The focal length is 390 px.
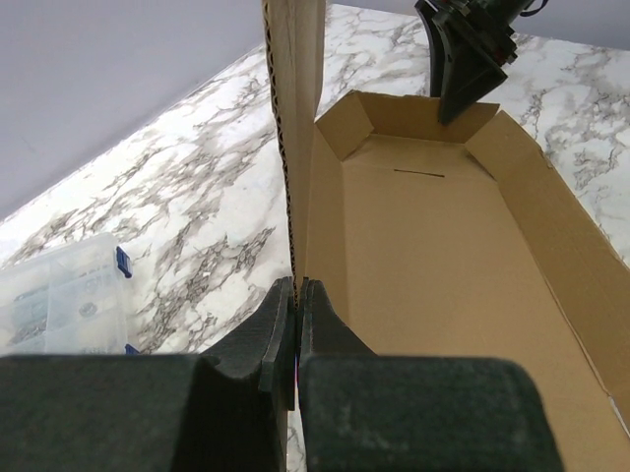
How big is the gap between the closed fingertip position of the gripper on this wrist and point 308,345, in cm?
6.5

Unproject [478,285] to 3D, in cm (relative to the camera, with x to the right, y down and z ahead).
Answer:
(13.8, 3.8, 32.9)

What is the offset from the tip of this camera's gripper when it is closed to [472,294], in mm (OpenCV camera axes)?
(137, 26, 174)

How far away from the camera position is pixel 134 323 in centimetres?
38.7

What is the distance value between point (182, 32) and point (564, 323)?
0.659m

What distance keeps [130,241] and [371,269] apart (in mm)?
299

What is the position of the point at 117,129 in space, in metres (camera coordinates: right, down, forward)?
(-0.314, -0.174, 0.598)

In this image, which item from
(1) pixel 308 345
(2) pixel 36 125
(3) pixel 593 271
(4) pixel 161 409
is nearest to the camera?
(4) pixel 161 409

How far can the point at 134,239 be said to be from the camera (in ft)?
1.513

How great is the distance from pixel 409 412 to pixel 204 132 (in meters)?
0.606

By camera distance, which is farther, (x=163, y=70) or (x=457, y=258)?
(x=163, y=70)

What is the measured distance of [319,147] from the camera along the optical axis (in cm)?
38.8

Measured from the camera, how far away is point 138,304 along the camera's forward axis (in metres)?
0.401

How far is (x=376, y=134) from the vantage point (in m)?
0.455

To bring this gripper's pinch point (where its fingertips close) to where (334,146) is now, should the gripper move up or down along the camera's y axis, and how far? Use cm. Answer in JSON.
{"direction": "up", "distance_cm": 12.2}

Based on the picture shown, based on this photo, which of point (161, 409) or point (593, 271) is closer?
point (161, 409)

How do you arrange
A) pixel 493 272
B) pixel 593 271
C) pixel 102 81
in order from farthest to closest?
1. pixel 102 81
2. pixel 493 272
3. pixel 593 271

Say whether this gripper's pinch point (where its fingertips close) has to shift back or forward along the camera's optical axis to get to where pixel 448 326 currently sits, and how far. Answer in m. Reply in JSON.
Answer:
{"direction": "forward", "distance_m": 0.151}

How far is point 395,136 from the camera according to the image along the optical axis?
45.7cm

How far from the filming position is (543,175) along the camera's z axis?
1.204 feet

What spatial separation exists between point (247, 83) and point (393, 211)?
41.1 centimetres

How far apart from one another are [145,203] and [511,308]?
438mm

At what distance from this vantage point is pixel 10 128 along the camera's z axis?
485mm

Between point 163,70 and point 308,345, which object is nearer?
point 308,345

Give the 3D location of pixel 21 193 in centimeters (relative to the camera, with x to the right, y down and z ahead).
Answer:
(-41.0, -6.6, 52.6)

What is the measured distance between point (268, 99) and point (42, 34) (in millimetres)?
300

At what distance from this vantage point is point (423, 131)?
450 mm
